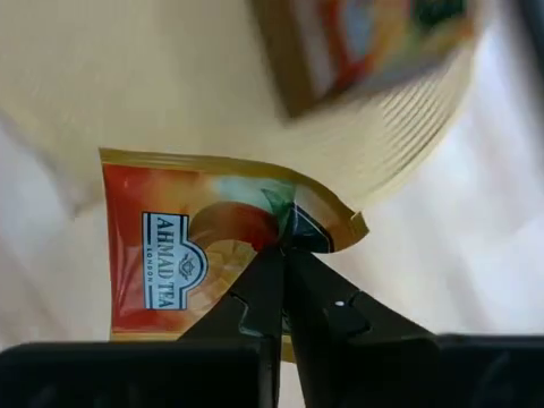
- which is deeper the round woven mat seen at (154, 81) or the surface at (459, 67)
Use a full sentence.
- Of the round woven mat seen at (154, 81) and the surface at (459, 67), the more distant from the viewpoint is the surface at (459, 67).
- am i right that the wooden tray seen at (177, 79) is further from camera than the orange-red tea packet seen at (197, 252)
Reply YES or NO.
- YES
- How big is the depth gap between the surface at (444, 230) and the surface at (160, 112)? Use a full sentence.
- The depth gap between the surface at (160, 112) and the farther surface at (444, 230) is 0.076 m.
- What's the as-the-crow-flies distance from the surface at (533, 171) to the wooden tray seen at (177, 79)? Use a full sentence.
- The vector from the surface at (533, 171) to the wooden tray seen at (177, 79) has a length of 0.289 m.
